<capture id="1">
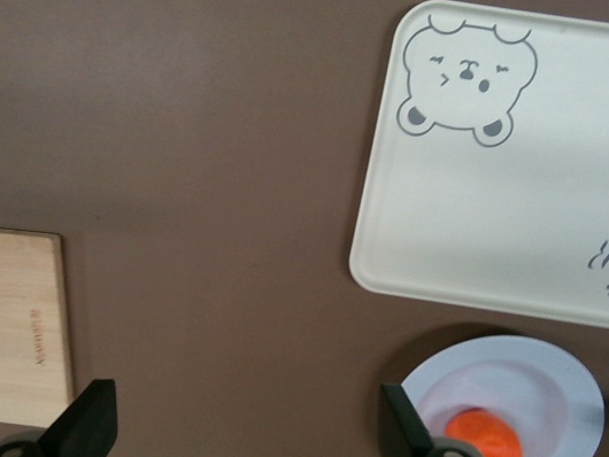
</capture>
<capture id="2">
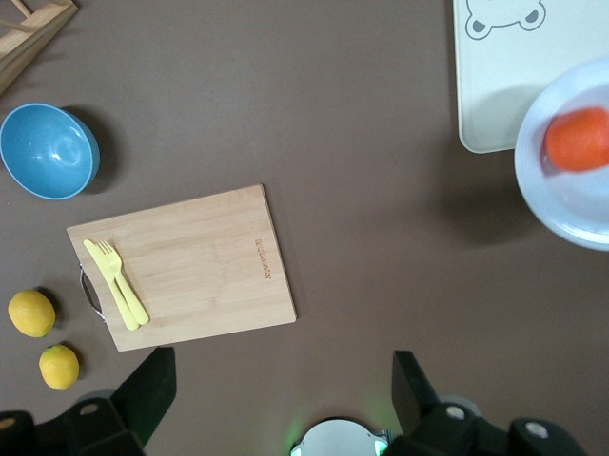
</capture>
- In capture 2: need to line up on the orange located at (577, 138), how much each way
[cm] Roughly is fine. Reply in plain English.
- Translate 32 cm to the right and 15 cm up.
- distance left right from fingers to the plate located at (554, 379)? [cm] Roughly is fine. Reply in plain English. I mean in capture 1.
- Just about 30 cm to the right.
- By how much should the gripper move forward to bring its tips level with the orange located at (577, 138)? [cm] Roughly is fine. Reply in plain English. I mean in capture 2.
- It's 27 cm.
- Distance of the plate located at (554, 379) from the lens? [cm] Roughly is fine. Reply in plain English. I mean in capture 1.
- Roughly 46 cm.
